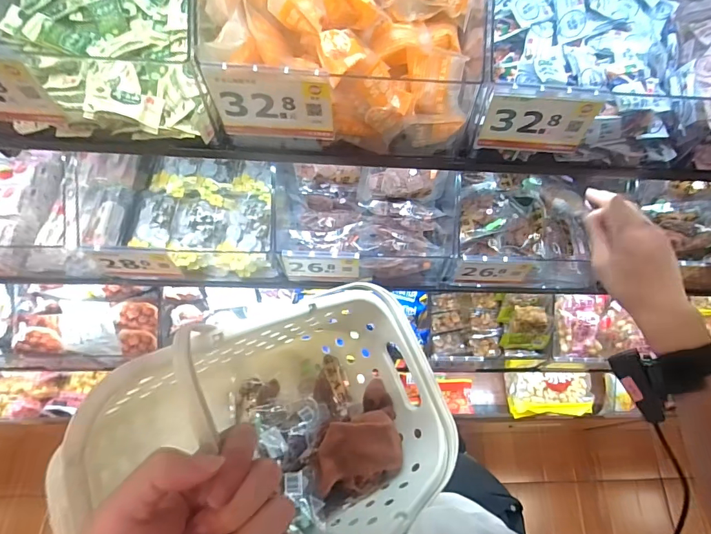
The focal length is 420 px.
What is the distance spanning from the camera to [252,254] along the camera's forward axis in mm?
560

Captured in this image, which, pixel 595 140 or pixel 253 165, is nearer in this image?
pixel 595 140

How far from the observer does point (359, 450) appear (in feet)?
1.625

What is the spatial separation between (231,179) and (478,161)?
0.404 metres

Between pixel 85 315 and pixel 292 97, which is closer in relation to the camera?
pixel 292 97

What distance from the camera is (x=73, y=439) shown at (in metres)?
0.285

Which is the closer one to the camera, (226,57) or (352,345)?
(226,57)

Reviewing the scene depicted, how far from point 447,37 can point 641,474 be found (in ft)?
4.955

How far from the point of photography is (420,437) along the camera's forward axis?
53.2 cm

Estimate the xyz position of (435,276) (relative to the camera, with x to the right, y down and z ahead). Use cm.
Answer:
(11.4, 1.3, 58.3)

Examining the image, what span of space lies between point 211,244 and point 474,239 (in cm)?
35.2

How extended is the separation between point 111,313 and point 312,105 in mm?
540

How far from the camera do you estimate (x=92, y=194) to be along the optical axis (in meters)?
0.624

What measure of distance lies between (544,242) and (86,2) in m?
0.594

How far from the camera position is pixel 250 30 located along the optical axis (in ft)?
1.106

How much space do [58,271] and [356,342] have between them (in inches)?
15.72

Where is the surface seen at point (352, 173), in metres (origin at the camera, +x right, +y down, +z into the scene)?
(-0.002, -0.121, 0.553)

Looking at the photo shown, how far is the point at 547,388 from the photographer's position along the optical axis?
895 mm

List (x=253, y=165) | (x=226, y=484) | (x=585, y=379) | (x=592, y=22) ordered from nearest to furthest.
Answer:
(x=226, y=484)
(x=592, y=22)
(x=253, y=165)
(x=585, y=379)

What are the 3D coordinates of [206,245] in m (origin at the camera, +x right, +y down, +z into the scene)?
(-0.193, -0.028, 0.585)

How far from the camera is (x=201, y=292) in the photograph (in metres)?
0.711

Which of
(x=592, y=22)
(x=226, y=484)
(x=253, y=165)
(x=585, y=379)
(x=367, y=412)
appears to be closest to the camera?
(x=226, y=484)

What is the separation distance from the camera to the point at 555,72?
0.361 meters
